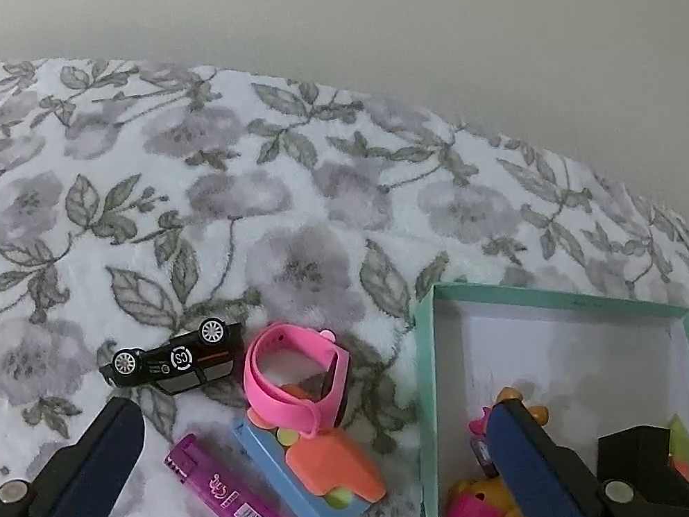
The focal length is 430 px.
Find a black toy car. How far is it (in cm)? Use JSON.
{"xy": [175, 357], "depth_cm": 18.4}
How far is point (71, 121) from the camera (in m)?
0.301
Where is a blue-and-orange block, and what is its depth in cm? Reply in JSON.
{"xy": [318, 468], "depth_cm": 17.3}
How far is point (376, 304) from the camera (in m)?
0.238
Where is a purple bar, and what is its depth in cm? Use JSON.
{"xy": [239, 504], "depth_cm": 17.0}
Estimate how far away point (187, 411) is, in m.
0.199
